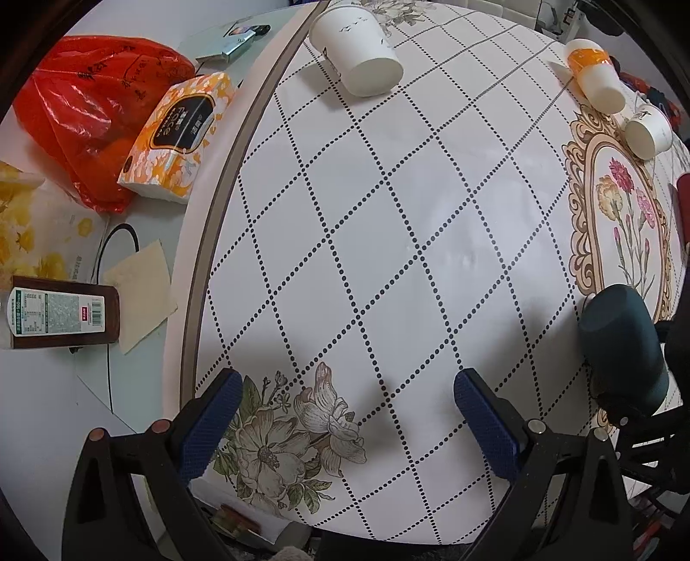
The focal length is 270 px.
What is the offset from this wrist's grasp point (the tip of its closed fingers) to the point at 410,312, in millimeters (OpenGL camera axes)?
(44, 21, -48)

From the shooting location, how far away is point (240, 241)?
20.4 cm

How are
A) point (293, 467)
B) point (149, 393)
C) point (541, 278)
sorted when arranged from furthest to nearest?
1. point (149, 393)
2. point (293, 467)
3. point (541, 278)

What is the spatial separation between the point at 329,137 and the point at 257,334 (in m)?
0.17

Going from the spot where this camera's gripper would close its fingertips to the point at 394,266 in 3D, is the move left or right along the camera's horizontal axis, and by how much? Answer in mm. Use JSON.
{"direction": "right", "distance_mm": 33}

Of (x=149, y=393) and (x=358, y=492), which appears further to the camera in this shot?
(x=149, y=393)

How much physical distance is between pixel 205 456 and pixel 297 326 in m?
0.13

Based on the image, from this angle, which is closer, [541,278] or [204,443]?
[204,443]

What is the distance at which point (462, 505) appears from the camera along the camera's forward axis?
15.8 centimetres

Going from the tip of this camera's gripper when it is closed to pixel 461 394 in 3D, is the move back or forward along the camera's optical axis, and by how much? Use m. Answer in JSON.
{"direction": "back", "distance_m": 0.025}

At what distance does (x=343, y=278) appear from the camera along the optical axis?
0.616 feet

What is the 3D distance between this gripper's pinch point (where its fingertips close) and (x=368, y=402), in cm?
6.8

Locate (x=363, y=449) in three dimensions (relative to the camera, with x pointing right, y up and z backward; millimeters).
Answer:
(13, -119, -177)

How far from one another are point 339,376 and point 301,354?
0.106 feet

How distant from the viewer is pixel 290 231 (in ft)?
0.65

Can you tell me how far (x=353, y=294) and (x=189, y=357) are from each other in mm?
161

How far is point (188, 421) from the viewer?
6.8cm

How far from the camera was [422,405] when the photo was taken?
173 mm

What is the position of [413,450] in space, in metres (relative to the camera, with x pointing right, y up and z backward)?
(0.050, -0.119, -0.171)

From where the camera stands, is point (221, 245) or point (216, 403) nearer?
point (216, 403)

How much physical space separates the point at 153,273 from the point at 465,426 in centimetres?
31.8

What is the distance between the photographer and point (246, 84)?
0.22 metres

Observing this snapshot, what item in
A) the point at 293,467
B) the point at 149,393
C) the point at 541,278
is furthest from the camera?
the point at 149,393

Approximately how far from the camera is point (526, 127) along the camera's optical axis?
0.17 m

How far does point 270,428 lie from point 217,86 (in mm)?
315

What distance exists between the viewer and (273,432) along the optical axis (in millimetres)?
189

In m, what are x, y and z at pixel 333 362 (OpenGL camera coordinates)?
(-0.010, -0.050, -0.185)
